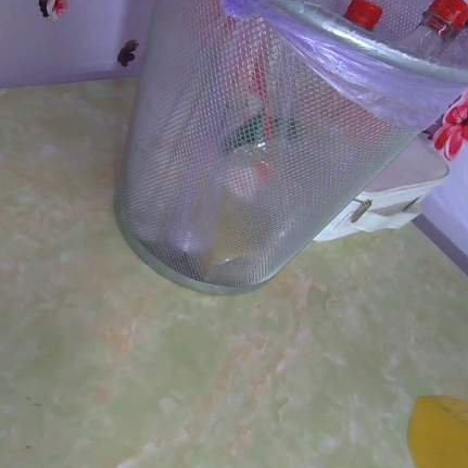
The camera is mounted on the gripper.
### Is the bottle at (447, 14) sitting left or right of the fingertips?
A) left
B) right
B) right

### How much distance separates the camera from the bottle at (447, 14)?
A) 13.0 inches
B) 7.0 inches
A) 13.0 inches

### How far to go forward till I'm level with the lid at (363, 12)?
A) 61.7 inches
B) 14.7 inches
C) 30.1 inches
B) 14.7 inches

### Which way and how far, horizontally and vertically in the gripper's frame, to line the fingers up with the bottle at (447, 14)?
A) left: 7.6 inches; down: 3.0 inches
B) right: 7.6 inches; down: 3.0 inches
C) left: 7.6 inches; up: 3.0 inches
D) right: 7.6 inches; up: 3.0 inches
D) right: 7.6 inches; up: 3.0 inches

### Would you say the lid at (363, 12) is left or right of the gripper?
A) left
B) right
B) right

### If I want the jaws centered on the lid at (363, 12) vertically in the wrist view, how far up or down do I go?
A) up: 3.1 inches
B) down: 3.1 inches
A) up: 3.1 inches

